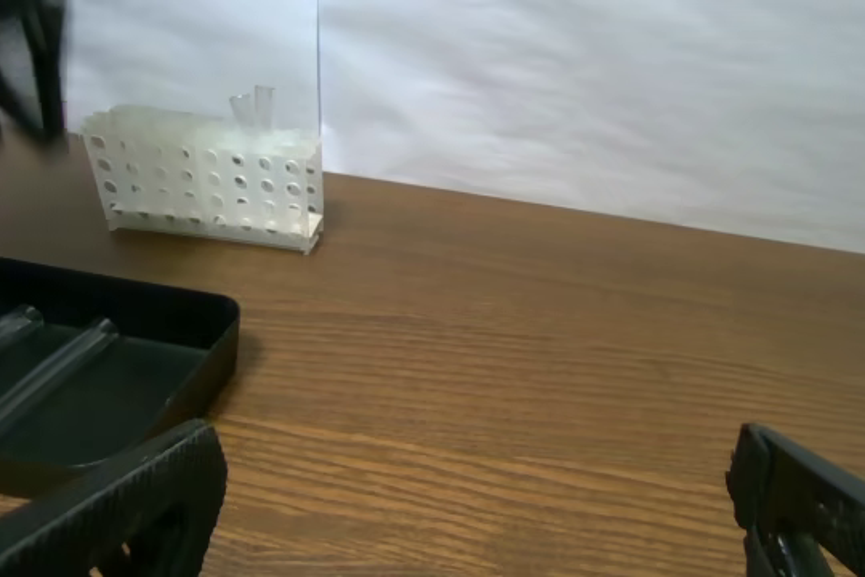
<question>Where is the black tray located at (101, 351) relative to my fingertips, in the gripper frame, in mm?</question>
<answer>243 to the left, then 117 down, then 198 forward</answer>
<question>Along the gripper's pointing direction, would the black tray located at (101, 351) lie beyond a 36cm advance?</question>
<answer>No</answer>
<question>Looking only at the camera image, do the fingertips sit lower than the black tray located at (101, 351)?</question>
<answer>Yes</answer>
